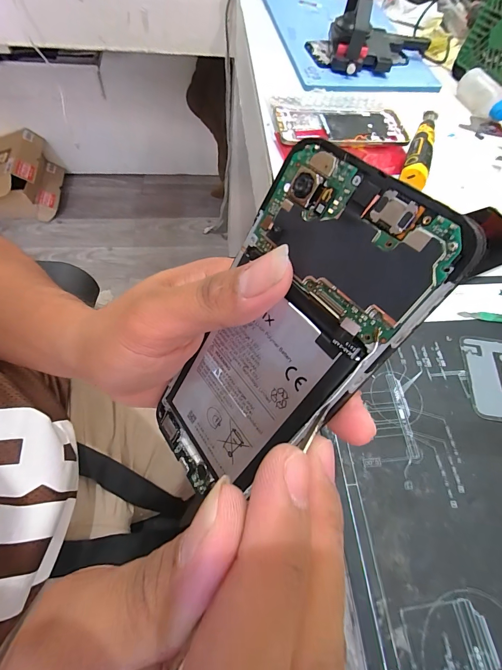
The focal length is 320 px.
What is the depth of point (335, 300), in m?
0.131
